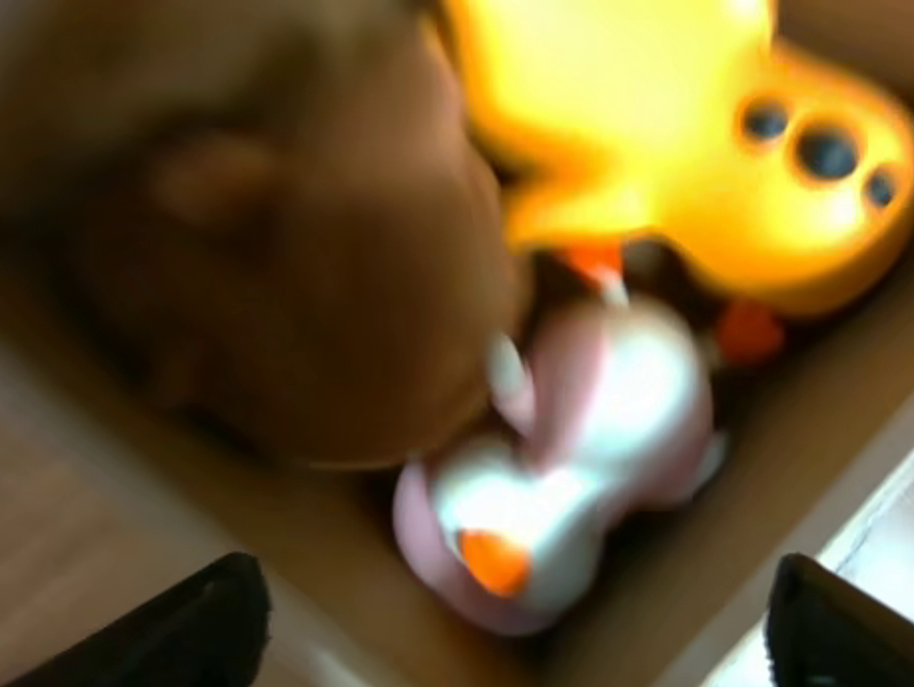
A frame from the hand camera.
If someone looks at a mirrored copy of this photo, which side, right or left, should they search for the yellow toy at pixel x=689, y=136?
Left
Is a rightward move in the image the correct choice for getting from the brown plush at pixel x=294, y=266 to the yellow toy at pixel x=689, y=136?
Yes
